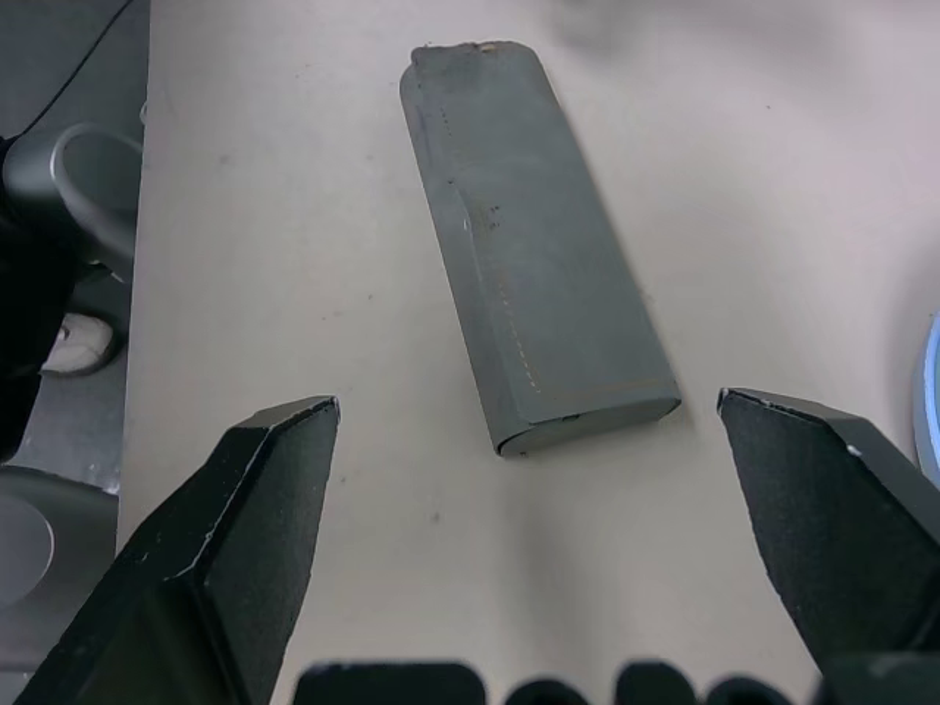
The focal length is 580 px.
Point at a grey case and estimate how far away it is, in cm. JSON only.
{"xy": [569, 363], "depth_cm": 16.5}
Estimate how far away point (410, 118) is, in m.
0.217
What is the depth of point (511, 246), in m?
0.182
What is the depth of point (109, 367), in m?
0.886
